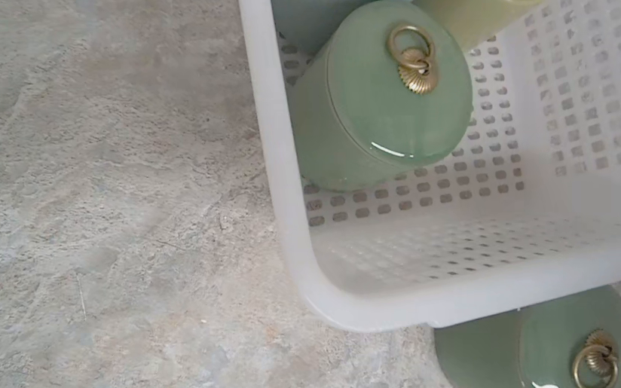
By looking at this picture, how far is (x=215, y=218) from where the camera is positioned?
298mm

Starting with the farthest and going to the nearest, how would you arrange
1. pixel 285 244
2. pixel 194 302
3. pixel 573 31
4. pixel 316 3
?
pixel 573 31 > pixel 194 302 > pixel 316 3 > pixel 285 244

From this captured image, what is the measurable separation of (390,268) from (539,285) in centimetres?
6.9

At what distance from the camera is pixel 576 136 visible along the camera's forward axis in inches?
12.92

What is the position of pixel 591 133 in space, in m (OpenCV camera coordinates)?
(0.176, -0.036, 0.319)

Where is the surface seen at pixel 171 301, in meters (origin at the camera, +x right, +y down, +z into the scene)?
(-0.078, 0.056, 0.285)

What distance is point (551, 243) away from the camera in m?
0.270

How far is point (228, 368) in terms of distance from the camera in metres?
0.291

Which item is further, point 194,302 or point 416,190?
point 416,190

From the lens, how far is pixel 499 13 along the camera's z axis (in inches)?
11.03

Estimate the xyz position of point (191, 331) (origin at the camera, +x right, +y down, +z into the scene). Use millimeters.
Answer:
(-67, 72, 287)

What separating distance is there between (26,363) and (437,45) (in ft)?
0.832

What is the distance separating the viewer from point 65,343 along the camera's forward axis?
0.874ft

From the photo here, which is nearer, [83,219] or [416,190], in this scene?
[83,219]

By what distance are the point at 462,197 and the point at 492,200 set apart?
24 millimetres

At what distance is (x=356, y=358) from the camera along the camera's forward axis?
0.316 meters

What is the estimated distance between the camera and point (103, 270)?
0.276 m

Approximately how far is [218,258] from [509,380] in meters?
0.169

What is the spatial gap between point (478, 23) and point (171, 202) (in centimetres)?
20.1

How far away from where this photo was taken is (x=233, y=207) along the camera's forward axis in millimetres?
302

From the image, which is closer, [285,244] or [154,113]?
[285,244]

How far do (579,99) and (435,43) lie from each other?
139 mm

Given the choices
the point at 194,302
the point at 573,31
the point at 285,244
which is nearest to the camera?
the point at 285,244
